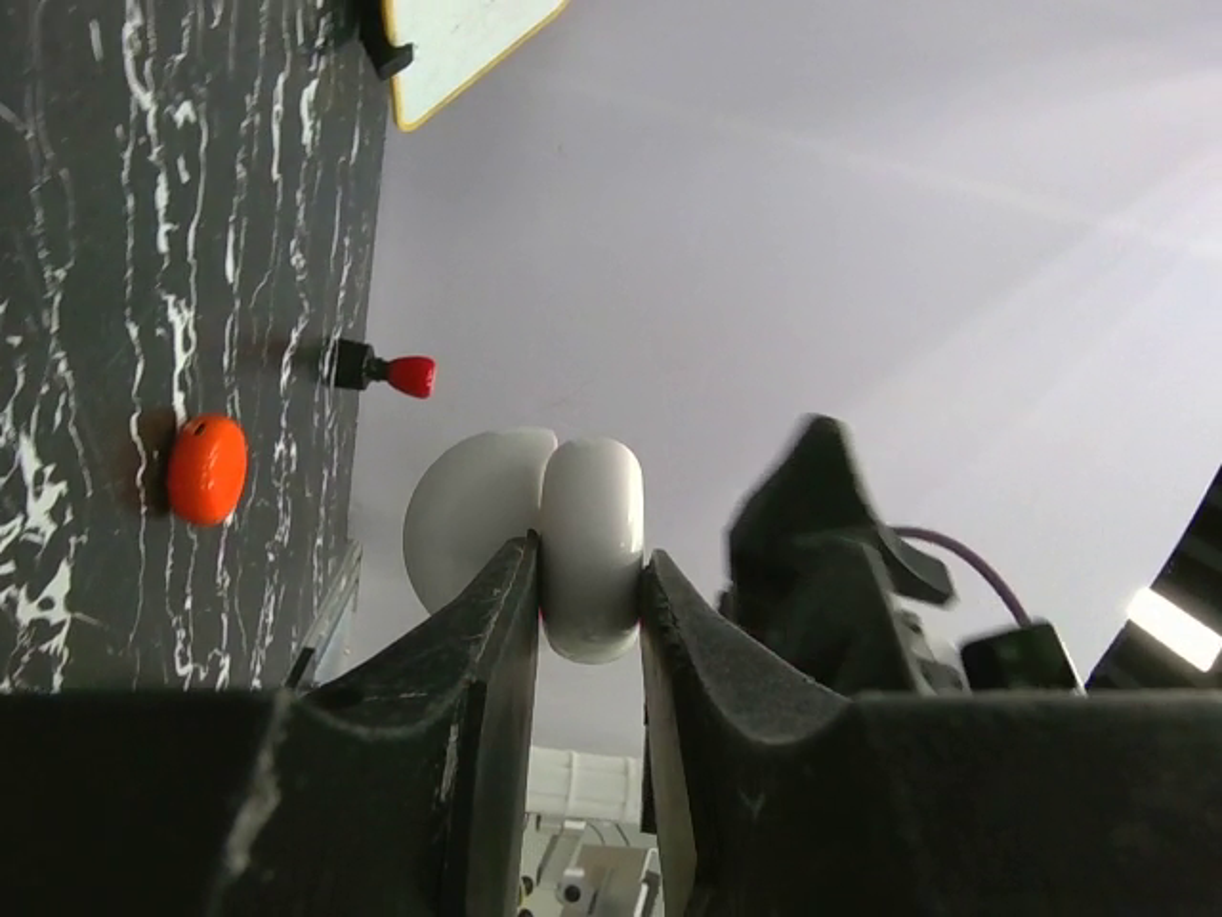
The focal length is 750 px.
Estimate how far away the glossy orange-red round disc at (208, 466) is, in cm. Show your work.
Physical span ≈ 4.8 cm
Endpoints: (208, 415), (208, 524)
Span in the image = 524 - 415 = 109 px
Depth = focal length × physical span / span in the image = 750 × 4.8 / 109 = 33.0 cm
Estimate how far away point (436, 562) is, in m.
0.153
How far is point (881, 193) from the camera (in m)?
0.728
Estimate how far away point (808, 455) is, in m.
0.282
